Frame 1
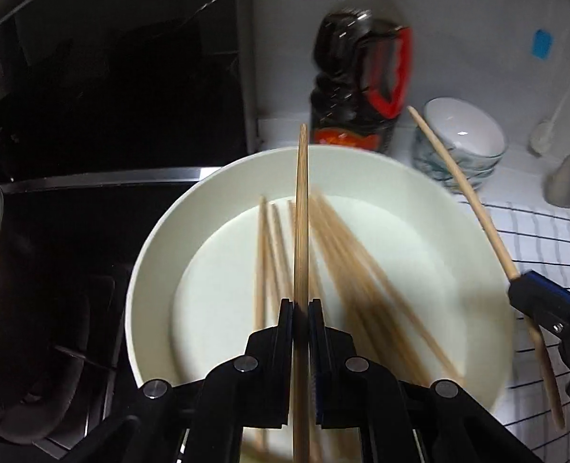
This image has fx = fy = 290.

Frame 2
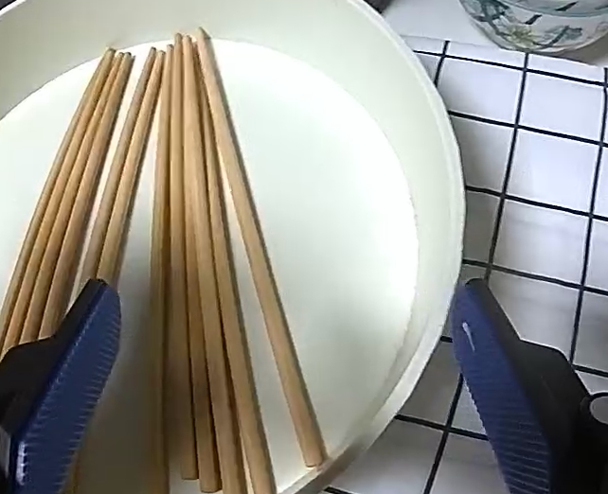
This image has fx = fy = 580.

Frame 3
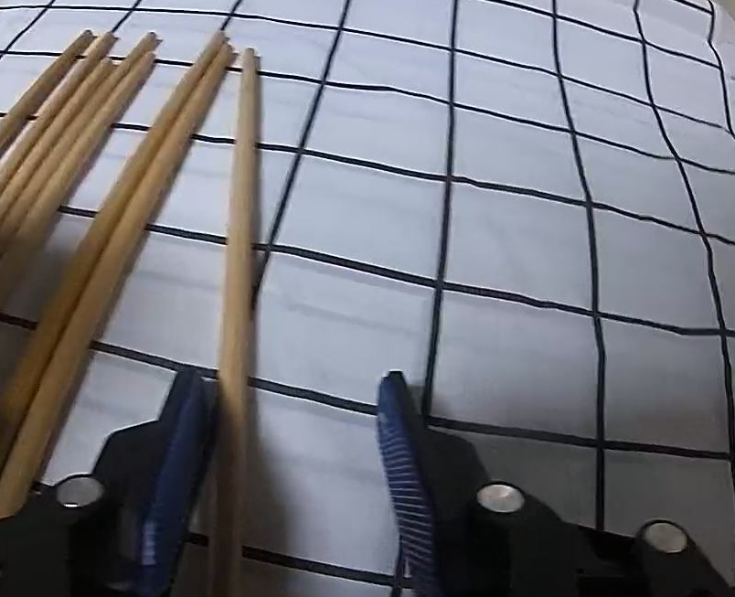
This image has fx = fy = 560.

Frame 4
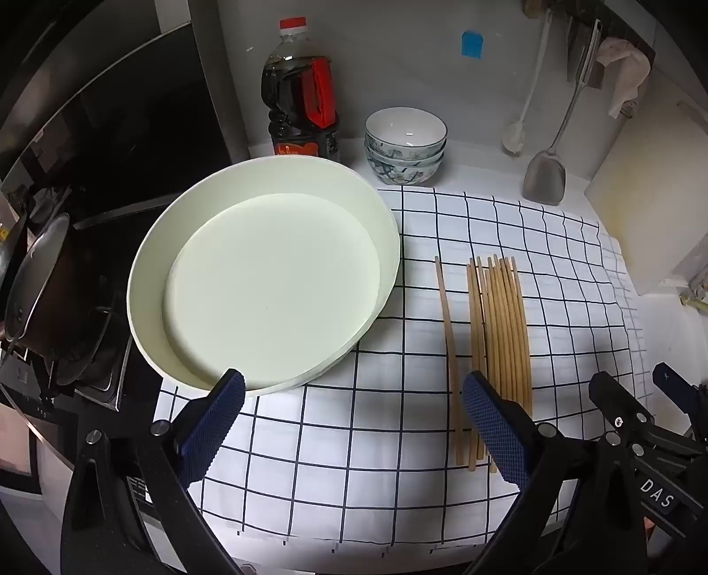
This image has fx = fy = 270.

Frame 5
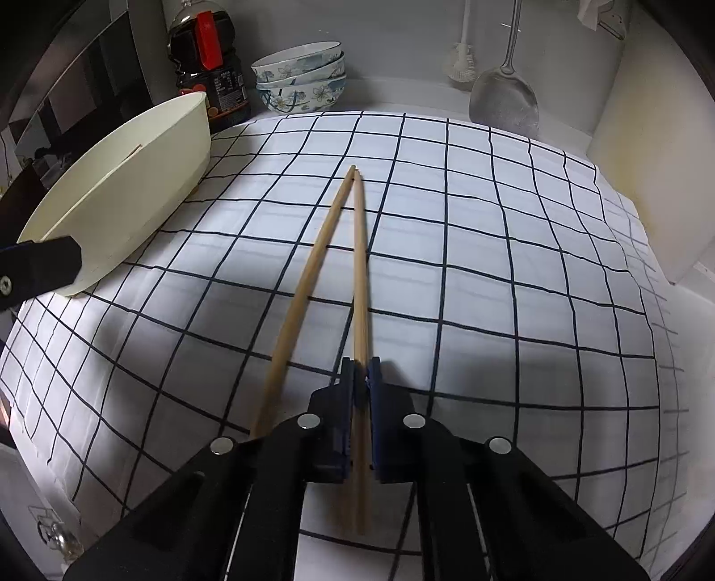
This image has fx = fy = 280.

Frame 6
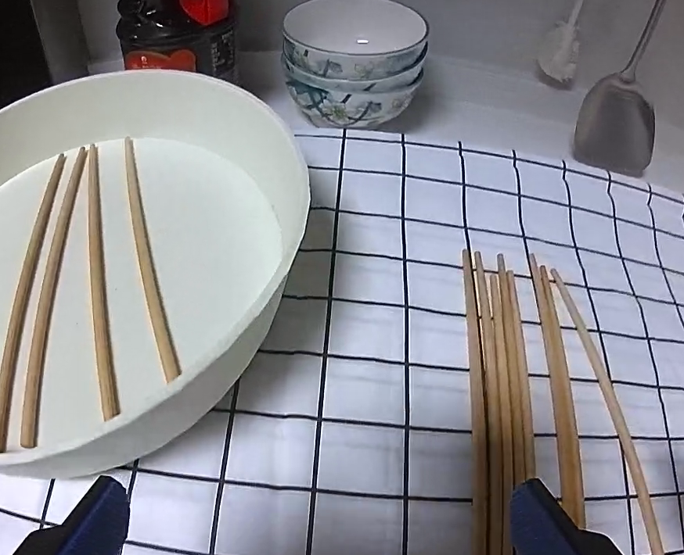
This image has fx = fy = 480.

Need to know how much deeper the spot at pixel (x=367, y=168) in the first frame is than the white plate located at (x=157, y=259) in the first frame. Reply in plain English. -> The difference in camera distance, the spot at pixel (x=367, y=168) in the first frame minus the white plate located at (x=157, y=259) in the first frame, is 0.06 meters.
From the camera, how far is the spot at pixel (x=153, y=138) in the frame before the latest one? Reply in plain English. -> The depth at the spot at pixel (x=153, y=138) in the frame before the latest one is 0.13 meters.
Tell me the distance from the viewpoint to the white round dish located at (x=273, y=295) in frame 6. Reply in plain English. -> Seen from the camera, the white round dish located at (x=273, y=295) in frame 6 lies at a depth of 0.20 meters.
